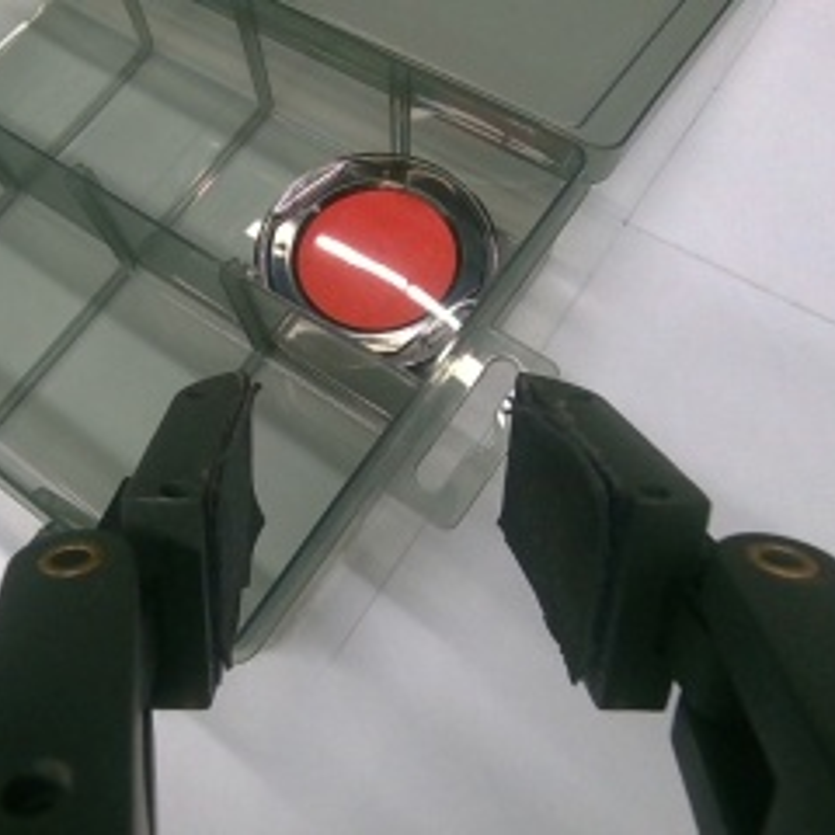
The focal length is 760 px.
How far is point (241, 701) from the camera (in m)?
0.172
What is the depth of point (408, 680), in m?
0.169
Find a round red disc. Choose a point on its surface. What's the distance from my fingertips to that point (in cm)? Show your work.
Where the fingertips would meet: pixel (382, 461), depth ≈ 11.2 cm
Round red disc: pixel (377, 248), depth ≈ 19.1 cm
Ahead = object depth − fingertip depth = 19.1 − 11.2 = 7.9 cm
Right of the fingertips ≈ 0.5 cm
Down from the fingertips ≈ -4.9 cm
Straight-line distance = √(ahead² + right² + down²) = √(7.9² + 0.5² + (-4.9)²) = 9.3 cm
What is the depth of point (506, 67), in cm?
22.1
